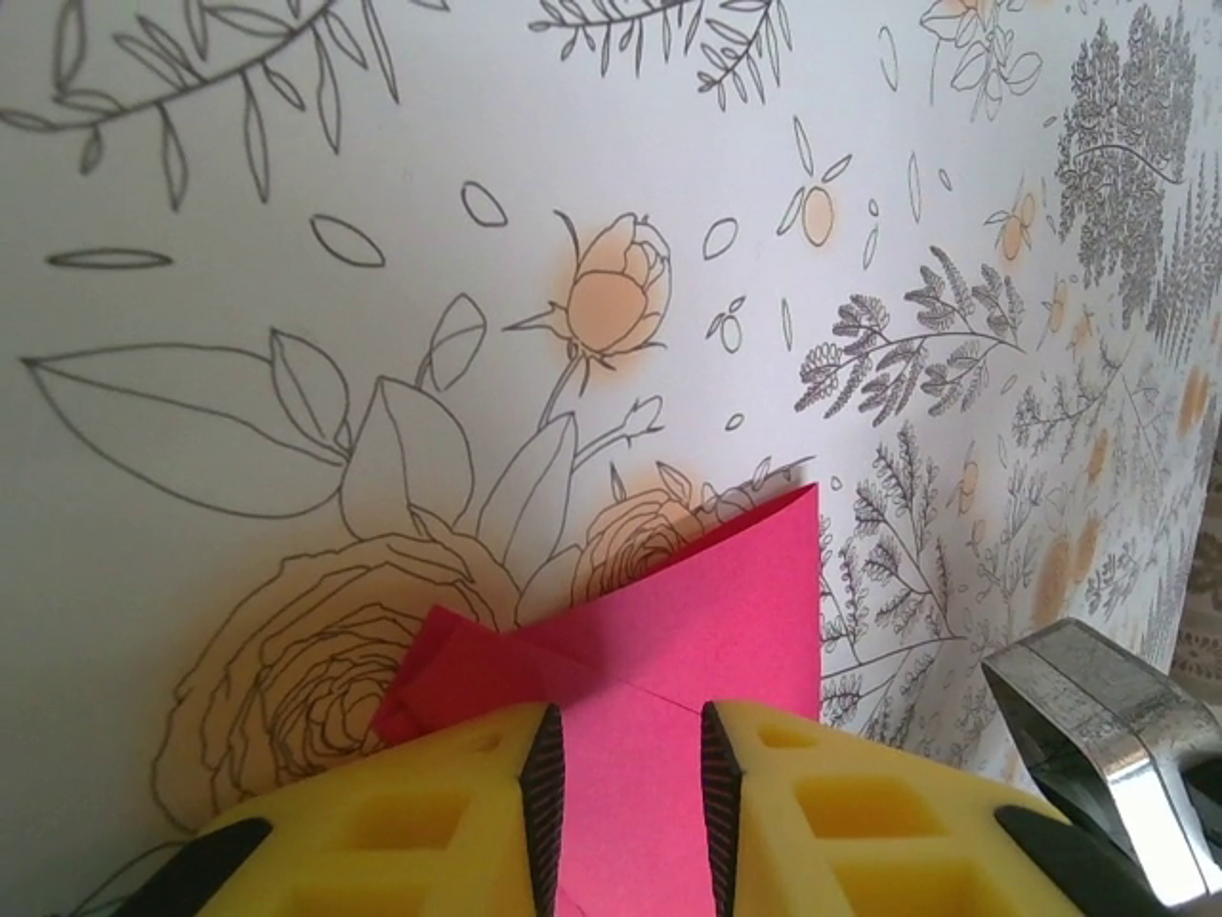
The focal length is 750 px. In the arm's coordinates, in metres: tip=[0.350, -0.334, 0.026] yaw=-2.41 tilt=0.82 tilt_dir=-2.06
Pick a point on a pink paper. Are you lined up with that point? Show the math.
Pink paper: pixel (697, 631)
Where the gripper would land if lowered straight down: (584, 707)
Offset right in the image: about 0.022 m
Offset up in the image: about 0.004 m
Image right, in the arm's axes = (cos(yaw), sin(yaw)) = (cos(-2.41), sin(-2.41)) = (-0.744, -0.668)
Image up, in the arm's axes = (-sin(yaw), cos(yaw)) = (0.668, -0.744)
Move = offset right * image right + offset up * image up = 0.022 * (-0.744, -0.668) + 0.004 * (0.668, -0.744) = (-0.014, -0.018) m
Target = tip + move = (0.350, -0.334) + (-0.014, -0.018) = (0.336, -0.352) m
Length of the move = sqrt((-0.014)^2 + (-0.018)^2) = 0.023 m
Lined up (within 0.02 m)? 0.023 >= 0.02, so no
